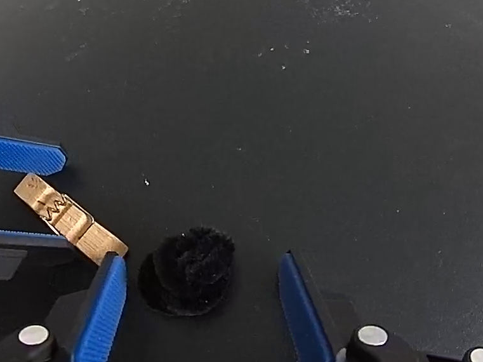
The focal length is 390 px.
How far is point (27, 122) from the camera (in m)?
0.17
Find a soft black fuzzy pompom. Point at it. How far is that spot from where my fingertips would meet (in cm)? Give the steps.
Where the fingertips would meet: at (202, 273), depth ≈ 12.9 cm
Soft black fuzzy pompom: at (191, 277), depth ≈ 11.2 cm
Ahead = object depth - fingertip depth = 11.2 - 12.9 = -1.7 cm
Right of the fingertips ≈ -0.3 cm
Down from the fingertips ≈ -0.4 cm
Distance = √(ahead² + right² + down²) = √((-1.7)² + (-0.3)² + (-0.4)²) = 1.8 cm
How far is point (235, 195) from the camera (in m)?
0.14
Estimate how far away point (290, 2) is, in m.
0.20
